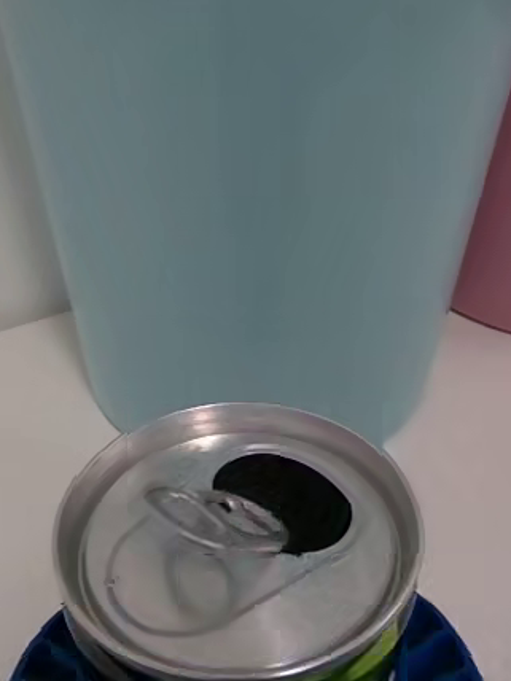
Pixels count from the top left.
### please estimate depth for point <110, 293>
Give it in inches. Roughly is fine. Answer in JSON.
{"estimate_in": 8}

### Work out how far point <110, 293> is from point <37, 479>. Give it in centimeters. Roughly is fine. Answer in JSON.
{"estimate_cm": 8}

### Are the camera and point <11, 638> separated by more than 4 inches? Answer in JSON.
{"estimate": true}

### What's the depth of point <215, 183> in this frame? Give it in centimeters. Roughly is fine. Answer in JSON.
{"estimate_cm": 16}

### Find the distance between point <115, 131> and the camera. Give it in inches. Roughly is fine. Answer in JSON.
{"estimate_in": 6}

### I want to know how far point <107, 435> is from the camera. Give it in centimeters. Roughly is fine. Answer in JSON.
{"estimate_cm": 25}

